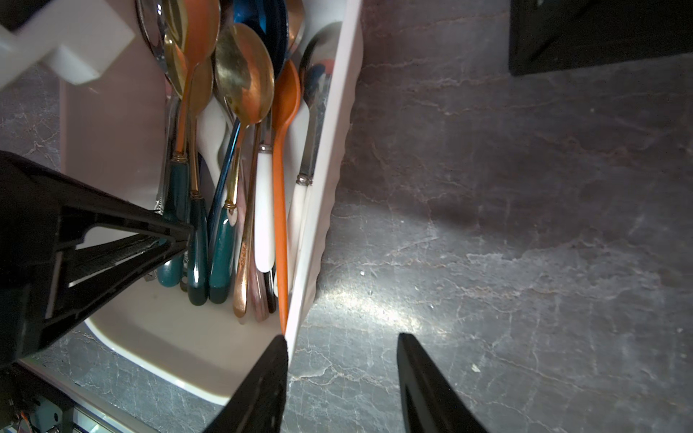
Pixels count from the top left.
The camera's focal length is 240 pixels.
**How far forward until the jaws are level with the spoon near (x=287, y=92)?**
0.111 m.

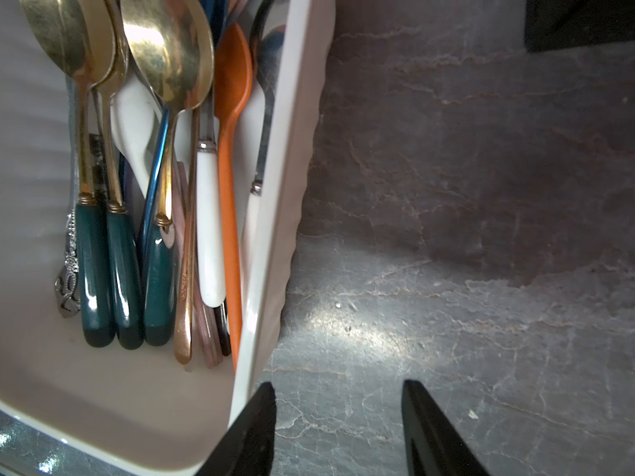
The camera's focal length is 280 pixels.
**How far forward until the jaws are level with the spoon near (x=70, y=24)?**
0.088 m.

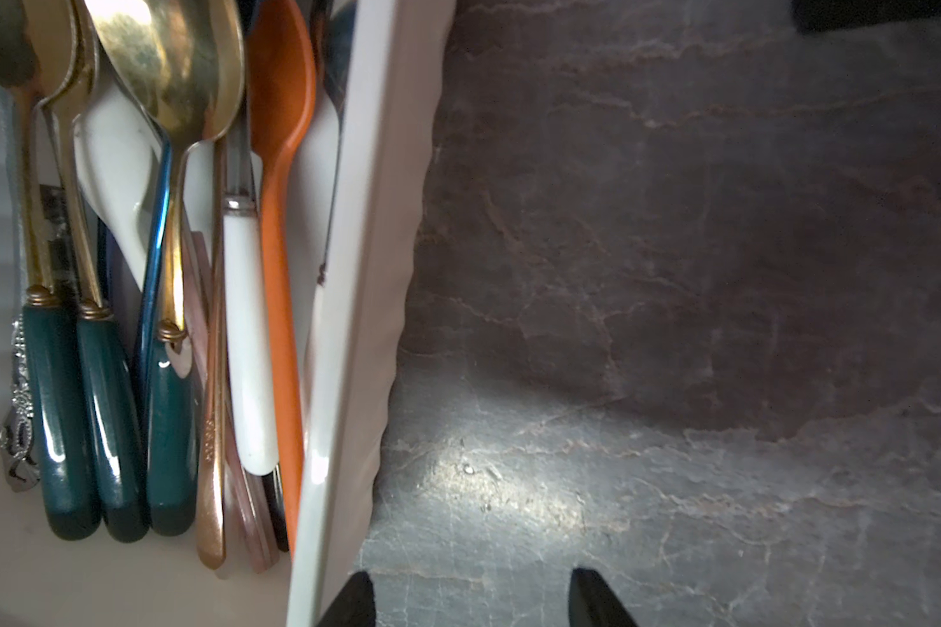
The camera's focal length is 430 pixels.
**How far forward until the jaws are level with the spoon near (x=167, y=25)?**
0.062 m.

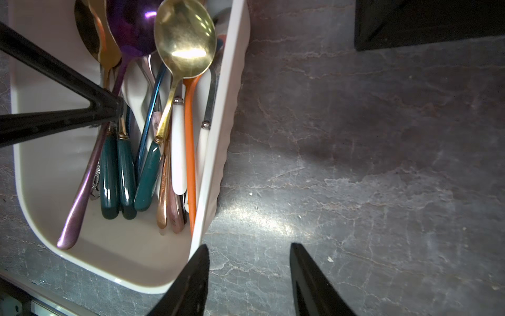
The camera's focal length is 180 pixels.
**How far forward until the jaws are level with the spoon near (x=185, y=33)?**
0.101 m.

